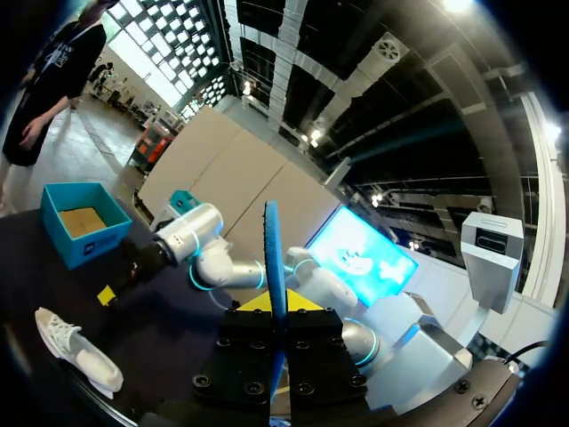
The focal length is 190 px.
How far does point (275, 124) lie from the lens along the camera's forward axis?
734.5 cm

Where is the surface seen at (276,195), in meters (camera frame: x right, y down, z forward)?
(-0.081, -0.262, 2.160)

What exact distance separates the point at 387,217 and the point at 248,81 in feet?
25.437

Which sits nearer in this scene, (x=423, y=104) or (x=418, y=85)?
(x=418, y=85)

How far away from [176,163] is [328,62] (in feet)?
12.672

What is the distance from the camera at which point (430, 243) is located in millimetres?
5556

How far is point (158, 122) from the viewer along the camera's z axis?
3183 millimetres

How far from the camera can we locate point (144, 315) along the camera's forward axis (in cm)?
46.3

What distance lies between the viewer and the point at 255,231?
7.142ft

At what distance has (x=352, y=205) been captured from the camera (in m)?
7.274

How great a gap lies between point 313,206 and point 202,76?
25.029 ft

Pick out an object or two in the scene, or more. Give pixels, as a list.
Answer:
- insole (274,258)

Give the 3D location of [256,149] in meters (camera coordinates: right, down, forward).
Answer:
(-0.325, -0.843, 2.181)

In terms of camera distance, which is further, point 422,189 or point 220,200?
point 422,189

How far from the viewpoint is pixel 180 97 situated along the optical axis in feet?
18.534

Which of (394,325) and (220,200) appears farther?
(220,200)

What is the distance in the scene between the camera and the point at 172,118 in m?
3.241

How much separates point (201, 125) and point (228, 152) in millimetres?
626
